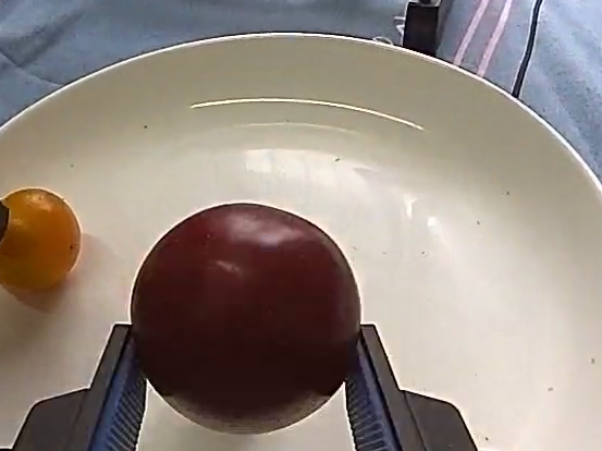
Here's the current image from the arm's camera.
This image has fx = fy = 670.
Operator: Tell me the distance from the camera to the small smooth orange fruit at (34, 256).
Robot: About 22.5 centimeters.
Operator: Please tell me the depth of the dark brown round fruit at (245, 300) as seen from the camera.
Robot: About 10.0 centimeters.
Operator: width check, the dark brown round fruit at (245, 300) vs 2 centimeters: is it wider
Robot: Yes.
Operator: Could you tell me how far apart the dark brown round fruit at (245, 300) and the white plate at (488, 246) really are?
Robot: About 15.5 centimeters.
